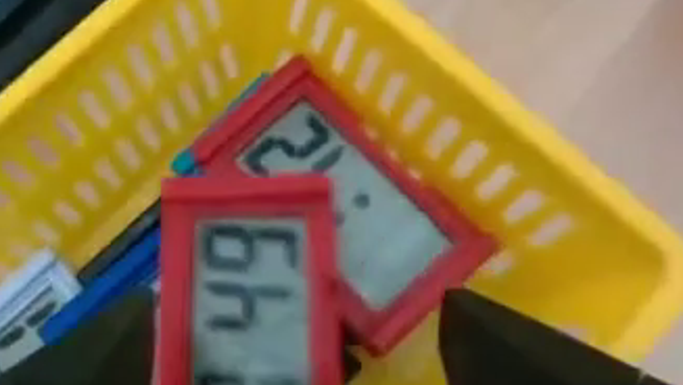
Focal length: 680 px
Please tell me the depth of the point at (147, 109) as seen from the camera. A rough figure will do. 16cm or so.
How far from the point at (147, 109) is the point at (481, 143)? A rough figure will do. The distance is about 8cm.
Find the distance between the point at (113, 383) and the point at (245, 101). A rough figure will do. roughly 9cm
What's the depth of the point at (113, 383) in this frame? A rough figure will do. It's 8cm away.
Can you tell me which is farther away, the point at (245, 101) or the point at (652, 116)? the point at (652, 116)
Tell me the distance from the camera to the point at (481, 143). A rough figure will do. About 14cm.
